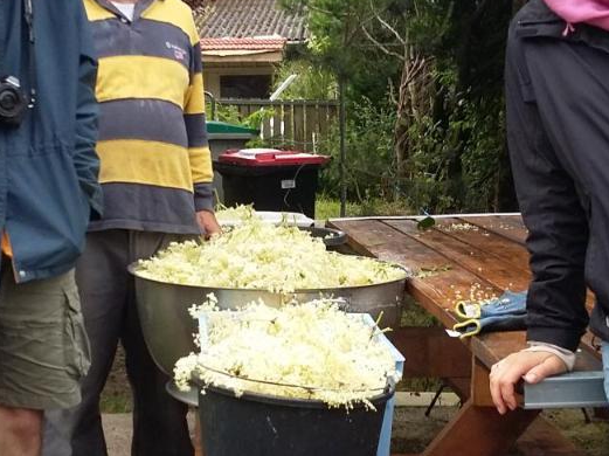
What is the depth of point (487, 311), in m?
2.713
